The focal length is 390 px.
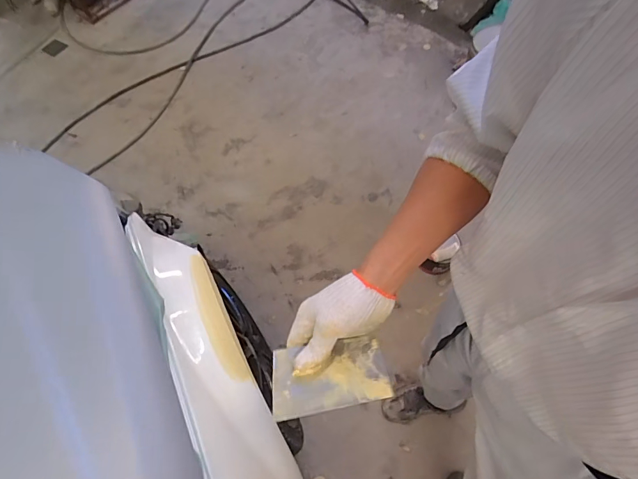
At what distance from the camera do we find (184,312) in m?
1.228

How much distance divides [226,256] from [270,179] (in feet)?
1.384

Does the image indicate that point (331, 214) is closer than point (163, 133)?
Yes

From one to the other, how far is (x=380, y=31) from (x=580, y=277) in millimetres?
2294

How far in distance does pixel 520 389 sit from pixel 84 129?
219.9 centimetres

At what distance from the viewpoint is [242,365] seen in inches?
31.97

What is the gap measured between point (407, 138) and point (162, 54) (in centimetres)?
155.7

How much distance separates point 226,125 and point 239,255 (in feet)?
2.456

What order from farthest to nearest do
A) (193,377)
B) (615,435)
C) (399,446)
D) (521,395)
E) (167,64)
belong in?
(167,64) > (399,446) > (193,377) > (521,395) > (615,435)

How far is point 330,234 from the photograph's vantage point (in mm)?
1648

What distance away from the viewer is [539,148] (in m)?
0.271

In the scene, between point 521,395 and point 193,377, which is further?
point 193,377

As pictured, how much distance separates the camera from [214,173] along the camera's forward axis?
70.68 inches

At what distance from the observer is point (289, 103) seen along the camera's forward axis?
1.975 meters

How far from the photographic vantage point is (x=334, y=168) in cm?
178.3

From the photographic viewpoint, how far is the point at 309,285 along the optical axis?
1564 mm

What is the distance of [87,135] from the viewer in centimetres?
196.1

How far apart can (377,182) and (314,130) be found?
17.02 inches

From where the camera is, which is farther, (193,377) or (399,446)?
(399,446)

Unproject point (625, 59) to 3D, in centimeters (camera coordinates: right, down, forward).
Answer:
(17.4, -10.2, 21.9)

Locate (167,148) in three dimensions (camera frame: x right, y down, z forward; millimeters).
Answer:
(-762, -457, 1945)

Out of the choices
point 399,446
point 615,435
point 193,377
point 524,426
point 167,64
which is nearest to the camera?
point 615,435

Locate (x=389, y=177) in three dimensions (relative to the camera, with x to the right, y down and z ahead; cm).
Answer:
(31.5, -28.0, 174.0)
